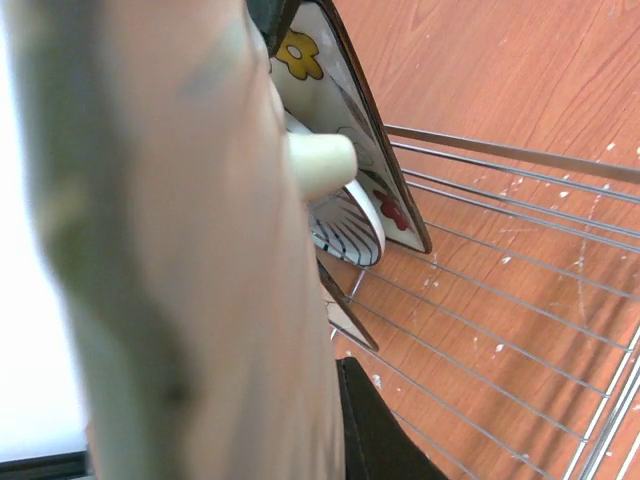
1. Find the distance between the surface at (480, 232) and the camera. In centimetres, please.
32.6
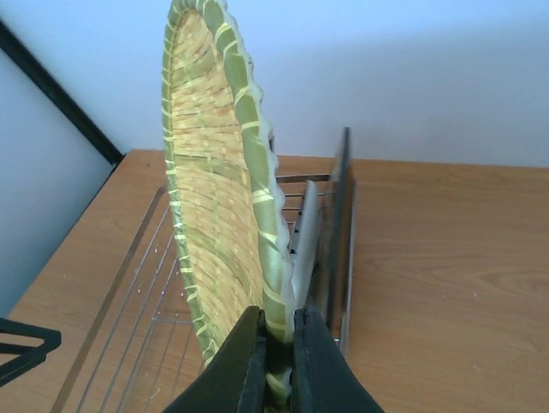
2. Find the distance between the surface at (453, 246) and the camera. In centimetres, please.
47.6
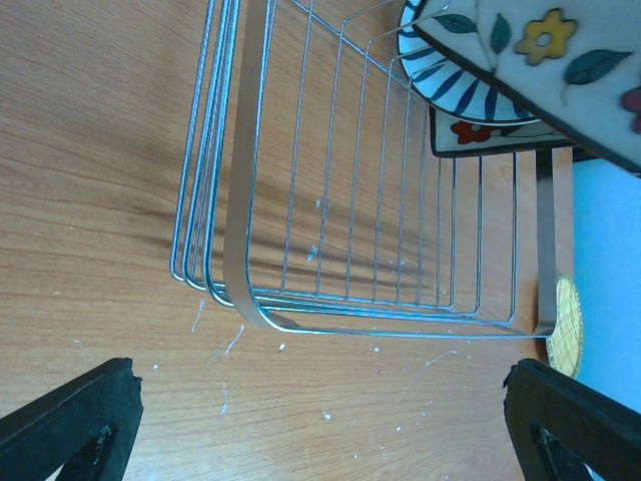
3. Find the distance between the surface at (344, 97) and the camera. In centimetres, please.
33.0
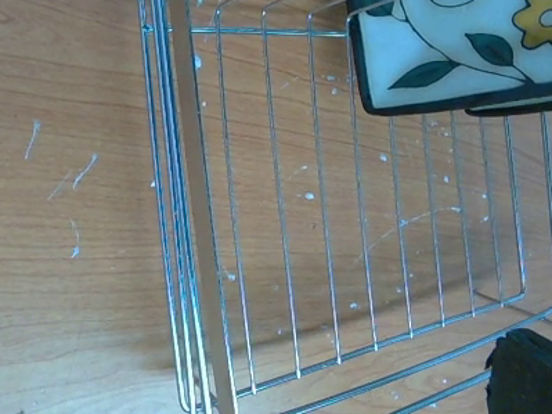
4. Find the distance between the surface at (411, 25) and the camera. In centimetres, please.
31.0
